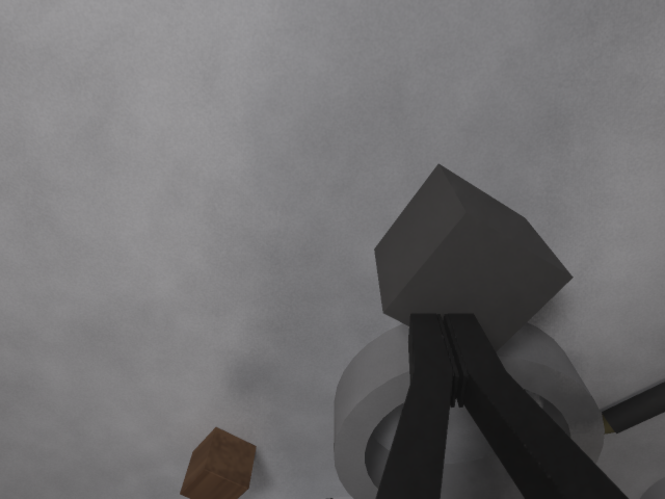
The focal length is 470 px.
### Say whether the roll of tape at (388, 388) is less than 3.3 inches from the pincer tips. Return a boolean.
True

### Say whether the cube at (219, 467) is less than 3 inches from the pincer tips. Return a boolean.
False

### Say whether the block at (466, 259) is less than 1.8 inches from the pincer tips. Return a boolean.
True

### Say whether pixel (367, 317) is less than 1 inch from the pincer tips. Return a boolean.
False

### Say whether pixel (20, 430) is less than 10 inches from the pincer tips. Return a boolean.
True

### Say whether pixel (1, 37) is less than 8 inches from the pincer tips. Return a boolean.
True

